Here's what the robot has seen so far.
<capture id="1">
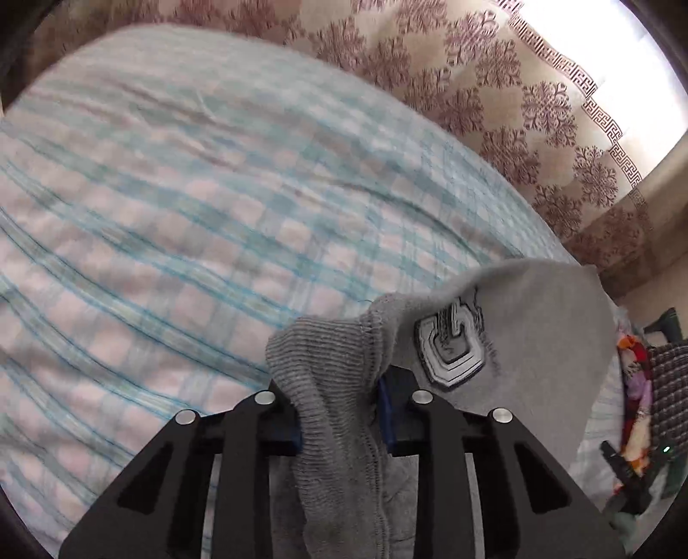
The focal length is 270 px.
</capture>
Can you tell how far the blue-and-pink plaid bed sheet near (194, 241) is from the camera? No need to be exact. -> About 0.13 m
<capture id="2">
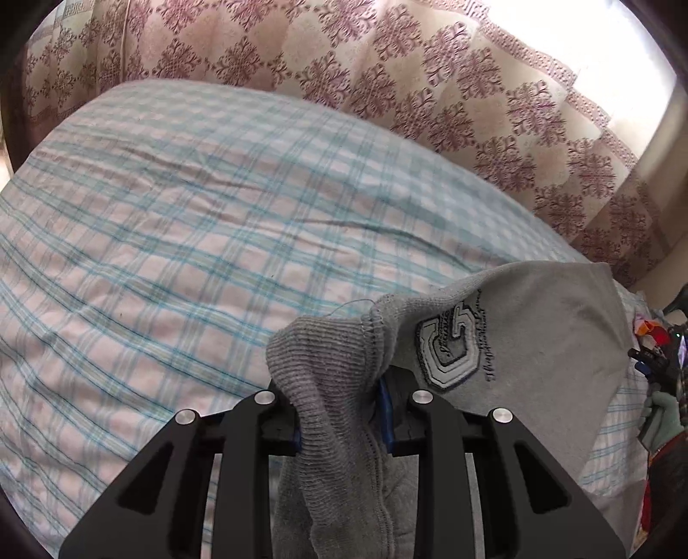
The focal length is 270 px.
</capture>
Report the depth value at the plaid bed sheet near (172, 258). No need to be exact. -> About 0.16 m
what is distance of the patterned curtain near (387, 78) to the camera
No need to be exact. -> About 0.43 m
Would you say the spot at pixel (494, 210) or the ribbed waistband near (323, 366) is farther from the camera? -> The spot at pixel (494, 210)
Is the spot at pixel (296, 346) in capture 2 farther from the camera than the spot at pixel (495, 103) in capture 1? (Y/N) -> N
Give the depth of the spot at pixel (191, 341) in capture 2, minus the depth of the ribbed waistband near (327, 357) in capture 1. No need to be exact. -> 0.05 m
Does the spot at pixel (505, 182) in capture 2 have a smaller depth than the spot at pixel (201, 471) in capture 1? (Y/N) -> N
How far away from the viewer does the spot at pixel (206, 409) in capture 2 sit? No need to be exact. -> About 0.12 m
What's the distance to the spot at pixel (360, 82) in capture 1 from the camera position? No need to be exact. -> About 0.28 m
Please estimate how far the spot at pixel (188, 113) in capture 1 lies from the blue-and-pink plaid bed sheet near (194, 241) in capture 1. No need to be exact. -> About 0.12 m
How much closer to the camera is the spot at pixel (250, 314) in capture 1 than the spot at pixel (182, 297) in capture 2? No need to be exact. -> 0.02 m
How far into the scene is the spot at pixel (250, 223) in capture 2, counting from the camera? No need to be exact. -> About 0.20 m
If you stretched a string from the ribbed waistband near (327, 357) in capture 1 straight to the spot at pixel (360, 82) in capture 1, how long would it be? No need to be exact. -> About 0.35 m
